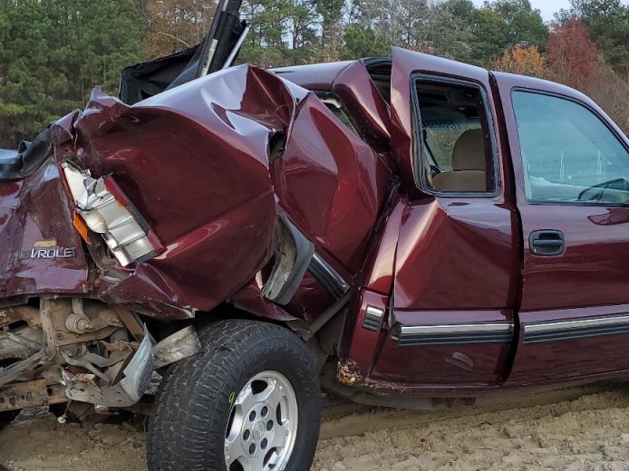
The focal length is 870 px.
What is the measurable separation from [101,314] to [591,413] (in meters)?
3.29

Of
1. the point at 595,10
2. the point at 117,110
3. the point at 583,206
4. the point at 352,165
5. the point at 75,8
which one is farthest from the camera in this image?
the point at 595,10

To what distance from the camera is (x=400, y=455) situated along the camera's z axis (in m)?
4.42

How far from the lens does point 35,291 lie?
121 inches

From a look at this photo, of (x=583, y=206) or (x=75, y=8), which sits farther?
(x=75, y=8)

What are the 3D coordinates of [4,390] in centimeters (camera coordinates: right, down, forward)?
(-123, 61, 336)

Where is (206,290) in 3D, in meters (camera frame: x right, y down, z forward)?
(-0.40, 0.20, 3.18)

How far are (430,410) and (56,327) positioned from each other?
2.48 m

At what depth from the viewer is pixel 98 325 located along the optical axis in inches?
127

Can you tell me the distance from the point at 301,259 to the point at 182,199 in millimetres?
593

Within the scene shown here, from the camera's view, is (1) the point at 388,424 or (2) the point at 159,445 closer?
(2) the point at 159,445

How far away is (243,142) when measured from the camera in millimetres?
3133

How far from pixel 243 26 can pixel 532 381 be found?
2291mm

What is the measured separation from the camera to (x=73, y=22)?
29.3 metres

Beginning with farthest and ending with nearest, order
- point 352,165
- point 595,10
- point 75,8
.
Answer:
point 595,10, point 75,8, point 352,165

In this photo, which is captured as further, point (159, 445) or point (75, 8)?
point (75, 8)

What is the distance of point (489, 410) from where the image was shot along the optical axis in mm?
5210

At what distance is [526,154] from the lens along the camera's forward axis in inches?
172

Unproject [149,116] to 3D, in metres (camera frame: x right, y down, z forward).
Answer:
(-0.54, -0.39, 2.90)

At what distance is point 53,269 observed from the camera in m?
3.09

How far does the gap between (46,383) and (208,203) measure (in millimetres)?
979

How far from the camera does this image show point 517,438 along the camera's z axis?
476 cm

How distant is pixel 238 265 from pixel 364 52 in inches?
1251
